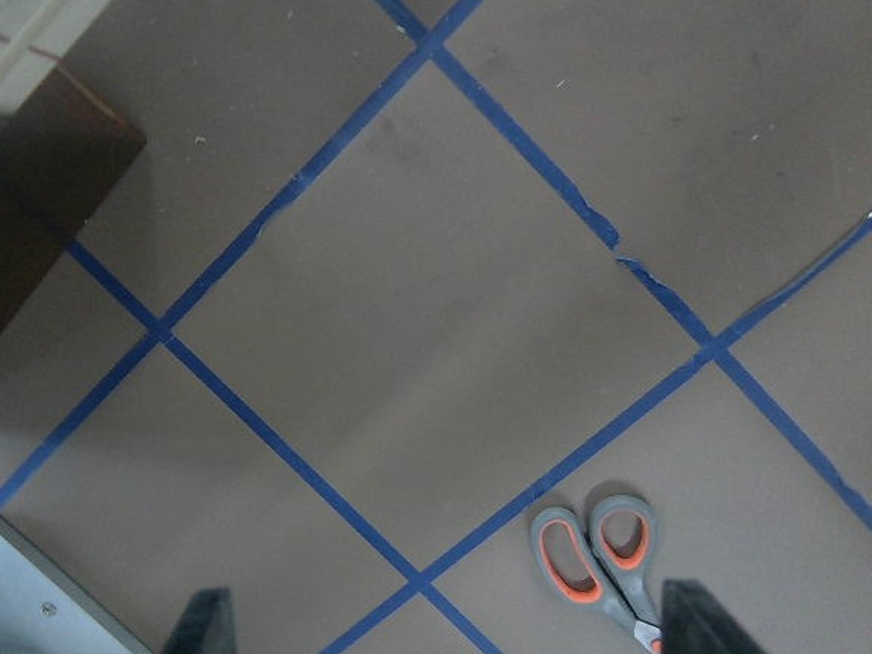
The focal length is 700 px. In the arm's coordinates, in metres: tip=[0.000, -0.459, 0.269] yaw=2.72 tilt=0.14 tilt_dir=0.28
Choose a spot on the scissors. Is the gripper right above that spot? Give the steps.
Scissors: pixel (615, 591)
Where the gripper would land: (460, 355)
Error right in the picture ≈ 0.097 m
Error up in the picture ≈ -0.152 m
Picture right, in the arm's axes = (cos(yaw), sin(yaw)) = (cos(2.72), sin(2.72)) = (-0.912, 0.409)
Picture up, in the arm's axes = (-sin(yaw), cos(yaw)) = (-0.409, -0.912)
Move = error right × picture right + error up × picture up = 0.097 × (-0.912, 0.409) + (-0.152) × (-0.409, -0.912) = (-0.026, 0.178) m
Goal = tip + move = (0.000, -0.459) + (-0.026, 0.178) = (-0.026, -0.281) m
Distance to move = √((-0.026)² + 0.178²) = 0.180 m
Lined up (within 0.02 m)? 0.180 ≥ 0.02, so no
